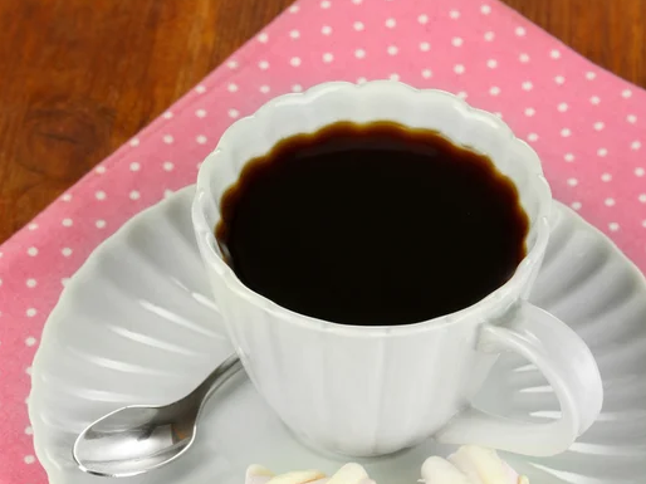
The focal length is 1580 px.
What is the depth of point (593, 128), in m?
0.447
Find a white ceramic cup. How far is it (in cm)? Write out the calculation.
Position in the image: (415, 356)
Edges: (238, 122), (528, 454)
Apparent size = √((528 - 238)² + (454 - 122)²) = 441 px
Physical size ≈ 9.7 cm
Depth = focal length × physical size / apparent size = 1580 × 9.7 / 441 = 34.8 cm
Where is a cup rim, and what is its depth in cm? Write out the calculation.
Position in the image: (355, 330)
Edges: (191, 206), (548, 224)
Apparent size = √((548 - 191)² + (224 - 206)²) = 357 px
Physical size ≈ 7.6 cm
Depth = focal length × physical size / apparent size = 1580 × 7.6 / 357 = 33.6 cm
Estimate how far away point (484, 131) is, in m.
0.361
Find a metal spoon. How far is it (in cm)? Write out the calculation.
Position in the image: (146, 431)
Edges: (79, 468), (240, 368)
Apparent size = √((240 - 79)² + (468 - 368)²) = 190 px
Physical size ≈ 4.4 cm
Depth = focal length × physical size / apparent size = 1580 × 4.4 / 190 = 36.6 cm
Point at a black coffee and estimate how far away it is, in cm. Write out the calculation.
Position in the image: (372, 225)
Edges: (221, 220), (525, 228)
Apparent size = √((525 - 221)² + (228 - 220)²) = 304 px
Physical size ≈ 6.8 cm
Depth = focal length × physical size / apparent size = 1580 × 6.8 / 304 = 35.3 cm
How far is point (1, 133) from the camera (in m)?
0.456
